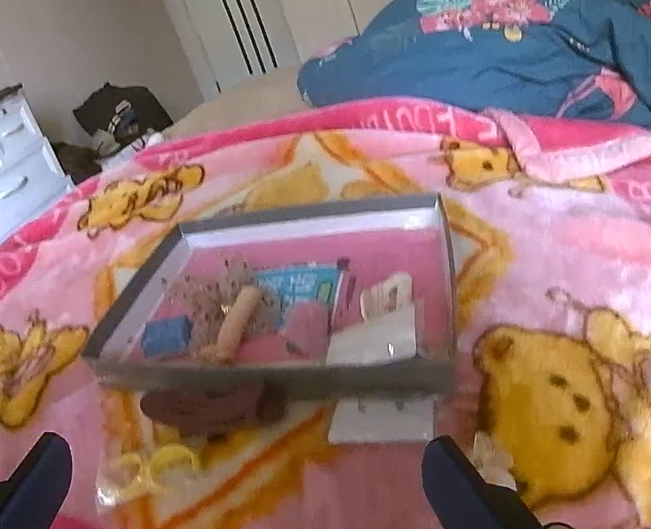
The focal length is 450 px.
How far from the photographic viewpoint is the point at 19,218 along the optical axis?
52.42 inches

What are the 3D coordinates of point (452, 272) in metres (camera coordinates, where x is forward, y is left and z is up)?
(0.339, -0.099, -0.005)

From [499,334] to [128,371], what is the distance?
29.2cm

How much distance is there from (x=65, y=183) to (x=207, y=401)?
5.330ft

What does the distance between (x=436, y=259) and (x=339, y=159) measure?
293 mm

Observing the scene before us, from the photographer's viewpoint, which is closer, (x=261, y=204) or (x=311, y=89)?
(x=261, y=204)

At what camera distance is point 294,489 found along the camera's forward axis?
24.3cm

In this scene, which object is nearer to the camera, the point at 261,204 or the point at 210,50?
the point at 261,204

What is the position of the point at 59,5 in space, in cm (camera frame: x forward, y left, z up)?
(189.3, 138.3, 152.4)

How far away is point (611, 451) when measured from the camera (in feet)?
0.686

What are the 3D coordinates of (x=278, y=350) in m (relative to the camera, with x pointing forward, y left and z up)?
(0.353, 0.037, -0.068)

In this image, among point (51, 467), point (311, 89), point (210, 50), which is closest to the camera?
point (51, 467)

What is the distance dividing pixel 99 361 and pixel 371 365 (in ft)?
0.732

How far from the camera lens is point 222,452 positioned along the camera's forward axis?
275 millimetres

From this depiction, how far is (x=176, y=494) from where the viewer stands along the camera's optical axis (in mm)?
250

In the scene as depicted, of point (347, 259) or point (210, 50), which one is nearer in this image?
point (347, 259)

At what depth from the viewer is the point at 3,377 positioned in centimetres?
38.0

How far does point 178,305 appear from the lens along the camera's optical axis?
0.384 meters

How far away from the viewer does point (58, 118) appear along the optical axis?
1941 mm

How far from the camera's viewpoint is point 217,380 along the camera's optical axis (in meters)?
0.310

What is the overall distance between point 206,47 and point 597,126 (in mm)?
3362

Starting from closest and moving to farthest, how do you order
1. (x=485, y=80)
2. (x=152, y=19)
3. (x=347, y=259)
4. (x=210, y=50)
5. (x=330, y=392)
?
(x=330, y=392) < (x=347, y=259) < (x=485, y=80) < (x=152, y=19) < (x=210, y=50)

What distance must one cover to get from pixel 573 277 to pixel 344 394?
0.731ft
